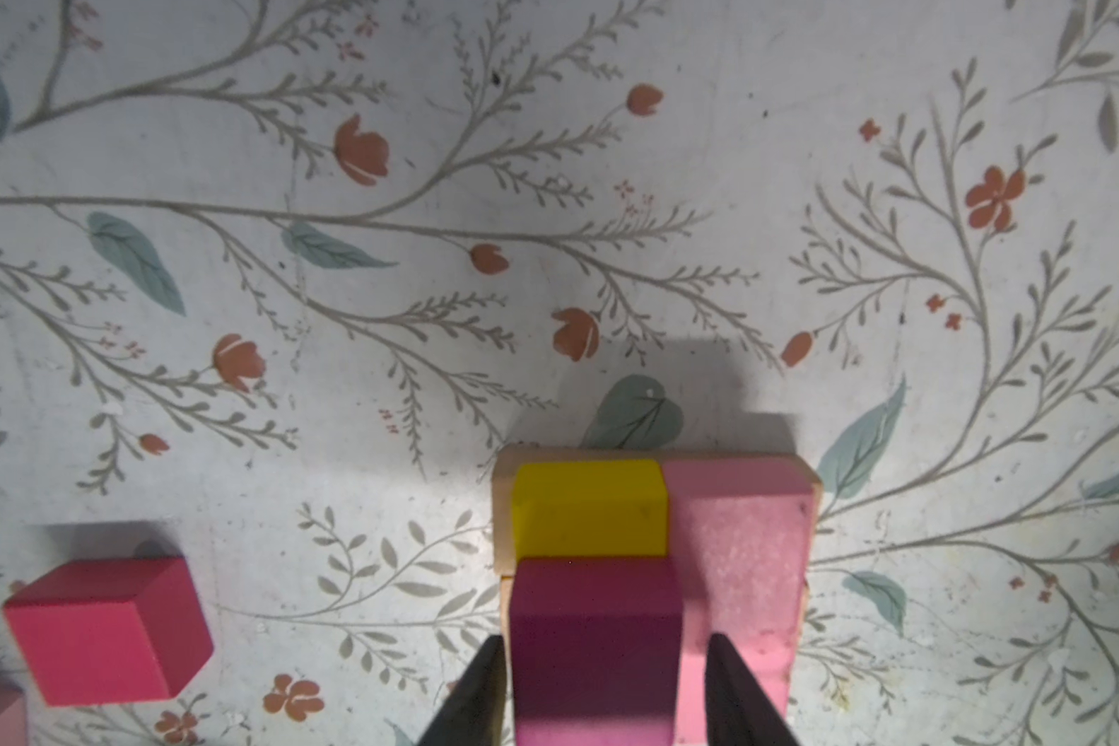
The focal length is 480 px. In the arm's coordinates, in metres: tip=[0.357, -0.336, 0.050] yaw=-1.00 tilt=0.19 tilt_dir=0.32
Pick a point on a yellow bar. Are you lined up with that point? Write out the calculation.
Yellow bar: at (587, 509)
Spot straight below the gripper: (600, 667)
Offset right in the image ≈ -0.001 m
Offset up in the image ≈ 0.029 m
Image right, in the arm's axes = (cos(yaw), sin(yaw)) = (cos(-1.00), sin(-1.00)) = (0.540, -0.841)
Image up, in the arm's axes = (-sin(yaw), cos(yaw)) = (0.841, 0.540)
Move = offset right × image right + offset up × image up = -0.001 × (0.540, -0.841) + 0.029 × (0.841, 0.540) = (0.024, 0.017) m
Goal = tip + move = (0.357, -0.336) + (0.024, 0.017) = (0.381, -0.319) m
Distance to move = √(0.024² + 0.017²) = 0.029 m
Lined up (within 0.02 m)? 0.029 ≥ 0.02, so no
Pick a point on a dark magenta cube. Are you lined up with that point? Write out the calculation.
Dark magenta cube: at (596, 651)
Spot straight below the gripper: (600, 667)
Offset right in the image ≈ -0.001 m
Offset up in the image ≈ 0.011 m
Image right, in the arm's axes = (cos(yaw), sin(yaw)) = (cos(-1.00), sin(-1.00)) = (0.540, -0.841)
Image up, in the arm's axes = (-sin(yaw), cos(yaw)) = (0.841, 0.540)
Move = offset right × image right + offset up × image up = -0.001 × (0.540, -0.841) + 0.011 × (0.841, 0.540) = (0.009, 0.007) m
Goal = tip + move = (0.357, -0.336) + (0.009, 0.007) = (0.366, -0.329) m
Distance to move = √(0.009² + 0.007²) = 0.011 m
Lined up (within 0.02 m)? 0.011 < 0.02, so yes
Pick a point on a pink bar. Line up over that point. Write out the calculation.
Pink bar: at (741, 540)
Spot straight below the gripper: (600, 667)
Offset right in the image ≈ 0.028 m
Offset up in the image ≈ 0.022 m
Image right, in the arm's axes = (cos(yaw), sin(yaw)) = (cos(-1.00), sin(-1.00)) = (0.540, -0.841)
Image up, in the arm's axes = (-sin(yaw), cos(yaw)) = (0.841, 0.540)
Move = offset right × image right + offset up × image up = 0.028 × (0.540, -0.841) + 0.022 × (0.841, 0.540) = (0.034, -0.012) m
Goal = tip + move = (0.357, -0.336) + (0.034, -0.012) = (0.391, -0.348) m
Distance to move = √(0.034² + (-0.012)²) = 0.036 m
Lined up already (within 0.02 m)? 0.036 ≥ 0.02, so no
